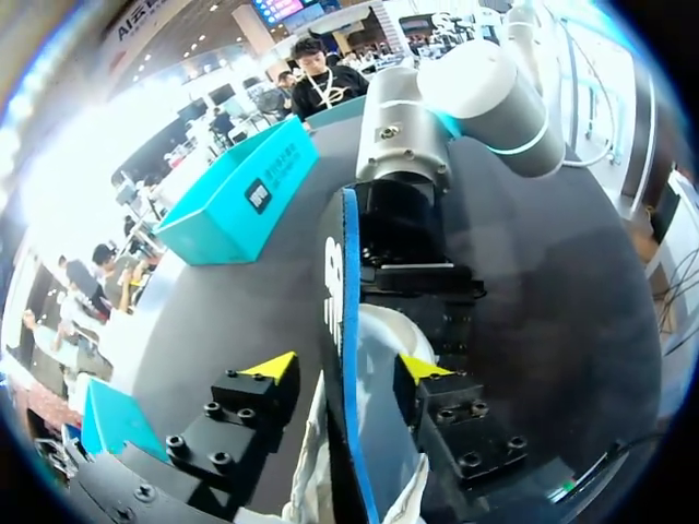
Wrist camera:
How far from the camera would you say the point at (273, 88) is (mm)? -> 1895 mm
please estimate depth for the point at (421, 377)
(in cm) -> 8 cm
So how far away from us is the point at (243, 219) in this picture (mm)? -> 367 mm
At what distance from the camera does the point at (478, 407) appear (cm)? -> 6 cm
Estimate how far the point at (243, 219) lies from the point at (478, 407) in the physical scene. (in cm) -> 40 cm
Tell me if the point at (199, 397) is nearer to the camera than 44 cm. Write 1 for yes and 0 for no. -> 1
